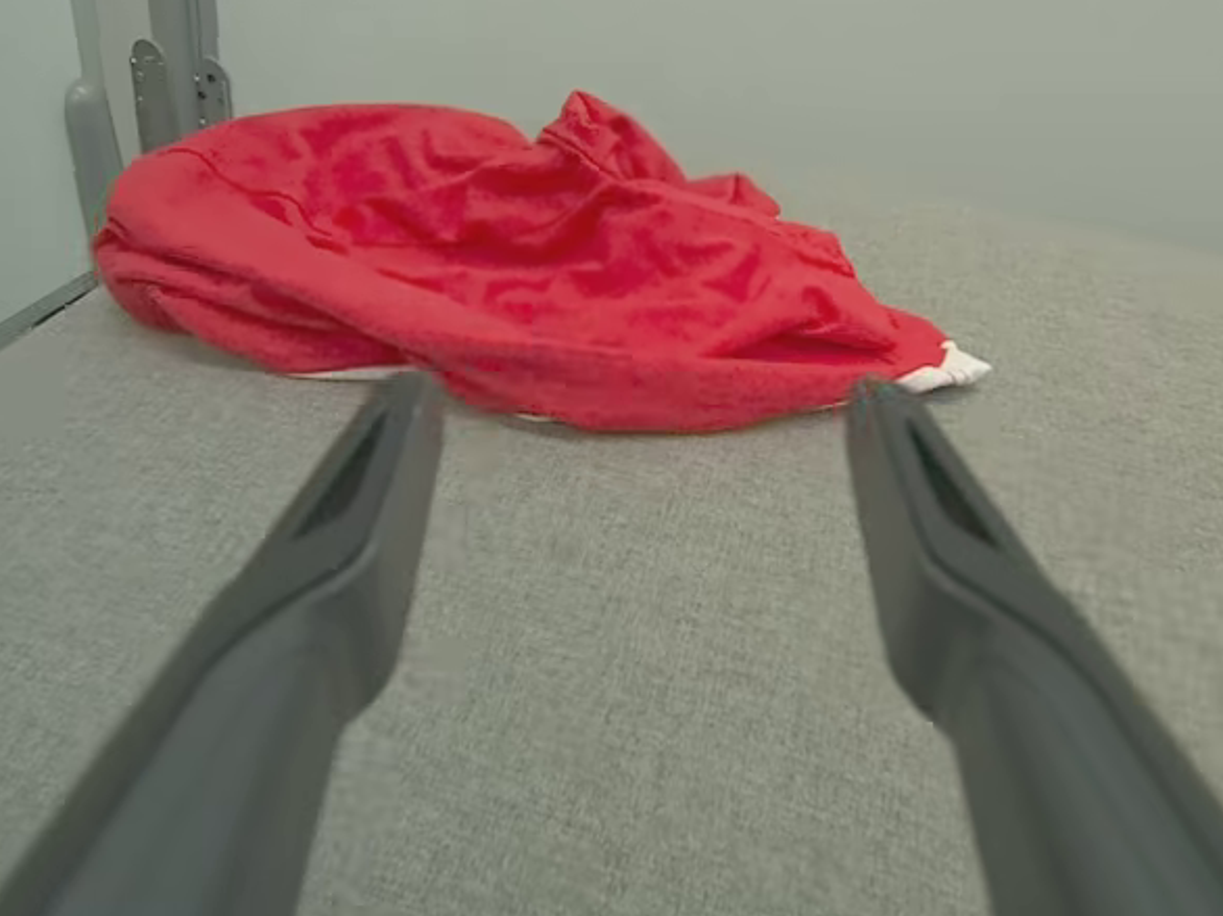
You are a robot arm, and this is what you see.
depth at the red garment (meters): 0.346
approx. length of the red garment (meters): 0.288
